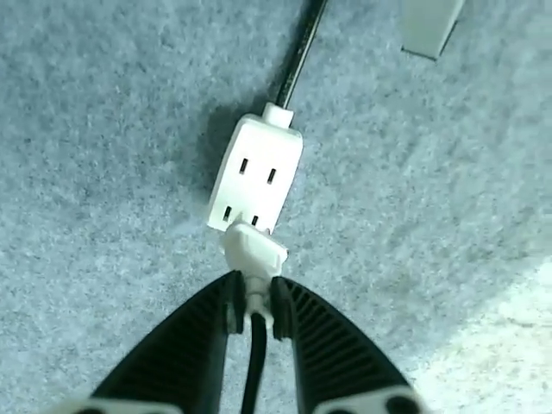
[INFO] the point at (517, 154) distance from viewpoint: 174 mm.
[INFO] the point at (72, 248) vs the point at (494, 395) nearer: The point at (72, 248).
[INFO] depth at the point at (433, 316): 213 mm.
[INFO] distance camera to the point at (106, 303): 211 mm.
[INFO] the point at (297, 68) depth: 156 mm.
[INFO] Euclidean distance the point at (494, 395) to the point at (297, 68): 228 mm.
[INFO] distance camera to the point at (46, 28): 152 mm.
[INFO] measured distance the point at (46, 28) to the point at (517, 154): 203 mm.
